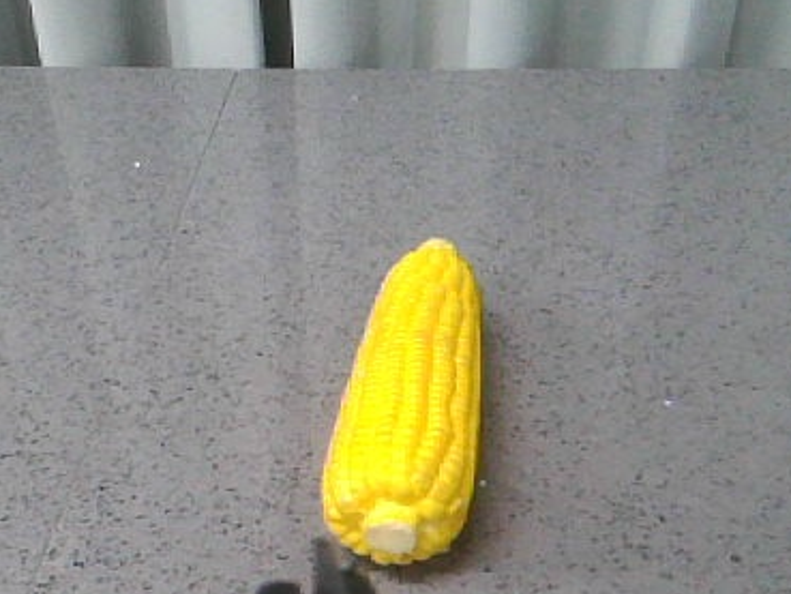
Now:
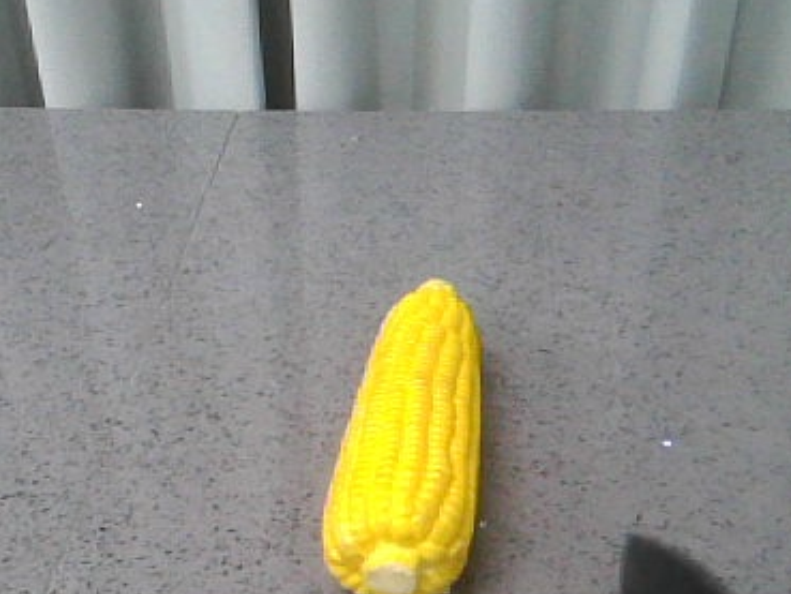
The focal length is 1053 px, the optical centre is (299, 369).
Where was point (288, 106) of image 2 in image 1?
[287, 64]
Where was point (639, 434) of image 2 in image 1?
[641, 393]
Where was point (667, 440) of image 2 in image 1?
[668, 400]
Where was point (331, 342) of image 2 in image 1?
[330, 302]
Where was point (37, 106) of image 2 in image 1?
[34, 65]
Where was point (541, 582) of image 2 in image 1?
[540, 540]
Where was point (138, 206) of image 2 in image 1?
[136, 166]
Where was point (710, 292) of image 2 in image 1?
[713, 252]
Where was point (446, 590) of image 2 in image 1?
[446, 548]
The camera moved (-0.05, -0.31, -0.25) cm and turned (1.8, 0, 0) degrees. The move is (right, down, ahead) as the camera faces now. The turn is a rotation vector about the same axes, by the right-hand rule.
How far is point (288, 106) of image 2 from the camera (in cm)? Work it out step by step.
Same point in image 1: (287, 64)
Lens distortion: small
With the camera's turn undone = (287, 64) rotated by (-1.8, 0, 0) degrees = (287, 100)
Parallax in y = 100 − 106 = -6 px, too small to triangulate
Depth ≈ 72.8 cm
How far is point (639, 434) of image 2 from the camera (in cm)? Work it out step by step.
Same point in image 1: (641, 393)
Lens distortion: small
With the camera's turn undone = (641, 393) rotated by (-1.8, 0, 0) degrees = (641, 426)
Parallax in y = 426 − 434 = -8 px, too small to triangulate
Depth ≈ 43.0 cm
